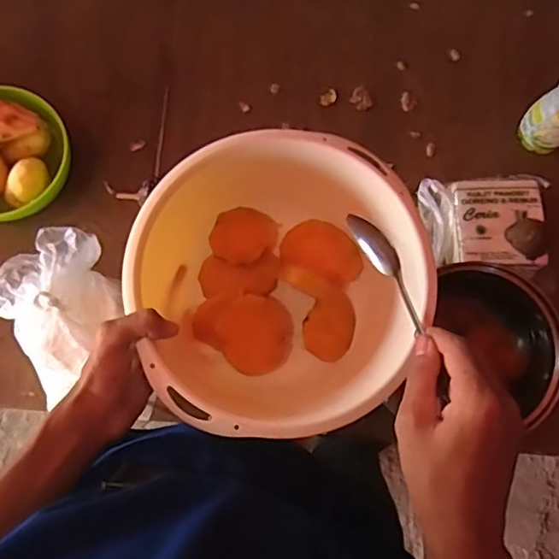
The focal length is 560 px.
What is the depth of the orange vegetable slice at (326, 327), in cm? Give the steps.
Opposite edges: (331, 293), (330, 362)
Actual size ≈ 6.5 cm
Size in pixels = √((331 − 330)² + (362 − 293)²) = 69 px
Depth = focal length × actual size / size in pixels = 560 × 6.5 / 69 = 52.8 cm
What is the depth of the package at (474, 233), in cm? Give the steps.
Opposite edges: (421, 217), (545, 217)
Actual size ≈ 14.8 cm
Size in pixels = 545 − 421 = 124 px
Depth = focal length × actual size / size in pixels = 560 × 14.8 / 124 = 66.8 cm
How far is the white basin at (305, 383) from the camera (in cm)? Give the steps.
Opposite edges: (120, 283), (437, 283)
Actual size ≈ 28.0 cm
Size in pixels = 437 − 120 = 317 px
Depth = focal length × actual size / size in pixels = 560 × 28.0 / 317 = 49.5 cm
